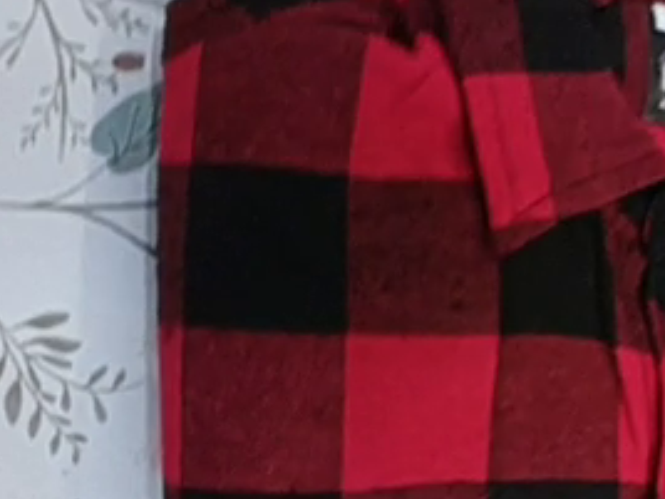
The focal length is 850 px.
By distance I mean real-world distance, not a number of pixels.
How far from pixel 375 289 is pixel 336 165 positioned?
30 mm

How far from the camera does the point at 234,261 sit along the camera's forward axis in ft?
0.627

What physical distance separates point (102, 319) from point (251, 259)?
0.163 feet

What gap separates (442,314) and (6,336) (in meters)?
0.111

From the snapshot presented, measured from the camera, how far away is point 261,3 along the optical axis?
0.637ft

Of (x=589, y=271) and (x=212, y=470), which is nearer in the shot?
(x=212, y=470)

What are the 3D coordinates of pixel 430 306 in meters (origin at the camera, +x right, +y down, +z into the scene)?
(0.023, 0.013, 0.196)

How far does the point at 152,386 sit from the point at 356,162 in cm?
7.9

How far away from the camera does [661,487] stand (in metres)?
0.211

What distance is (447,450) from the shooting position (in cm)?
20.0

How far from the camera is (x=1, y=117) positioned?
20.7 centimetres

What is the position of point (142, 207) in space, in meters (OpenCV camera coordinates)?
(-0.050, -0.011, 0.217)

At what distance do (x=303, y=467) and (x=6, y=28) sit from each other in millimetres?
135

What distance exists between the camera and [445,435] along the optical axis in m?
0.199

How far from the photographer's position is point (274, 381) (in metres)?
0.190

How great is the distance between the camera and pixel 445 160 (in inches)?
7.90

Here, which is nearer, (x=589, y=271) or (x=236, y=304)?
(x=236, y=304)

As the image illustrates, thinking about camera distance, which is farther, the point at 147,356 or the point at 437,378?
the point at 147,356

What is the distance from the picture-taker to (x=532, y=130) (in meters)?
0.203

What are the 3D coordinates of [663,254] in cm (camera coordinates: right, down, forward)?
(9.2, 0.1, 22.2)

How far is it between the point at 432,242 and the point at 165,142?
0.224 feet
